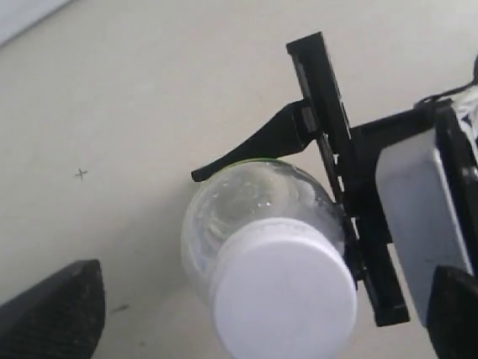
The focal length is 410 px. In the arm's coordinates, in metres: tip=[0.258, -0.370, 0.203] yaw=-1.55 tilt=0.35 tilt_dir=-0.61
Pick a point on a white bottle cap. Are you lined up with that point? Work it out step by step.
White bottle cap: pixel (283, 306)
Spot straight below the gripper: (273, 294)
Error right in the image ≈ -0.002 m
Error up in the image ≈ 0.003 m
Image right, in the arm's axes = (cos(yaw), sin(yaw)) = (cos(-1.55), sin(-1.55)) = (0.021, -1.000)
Image up, in the arm's axes = (-sin(yaw), cos(yaw)) = (1.000, 0.021)
Move = error right × image right + error up × image up = -0.002 × (0.021, -1.000) + 0.003 × (1.000, 0.021) = (0.003, 0.002) m
Goal = tip + move = (0.258, -0.370) + (0.003, 0.002) = (0.261, -0.368) m
Distance to move = √(0.003² + 0.002²) = 0.004 m
Lined up (within 0.02 m)? 0.004 < 0.02, so yes
